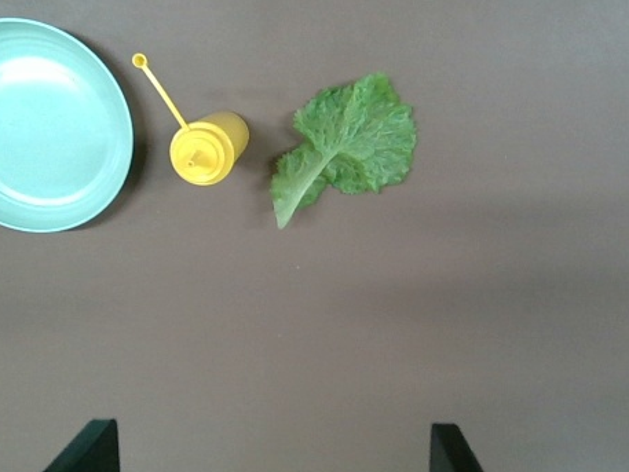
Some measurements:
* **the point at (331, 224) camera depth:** 55.9 centimetres
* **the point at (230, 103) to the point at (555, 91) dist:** 32.1 centimetres
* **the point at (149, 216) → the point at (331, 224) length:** 18.9 centimetres
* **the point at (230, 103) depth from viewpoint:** 52.2 centimetres
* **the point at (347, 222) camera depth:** 55.8 centimetres
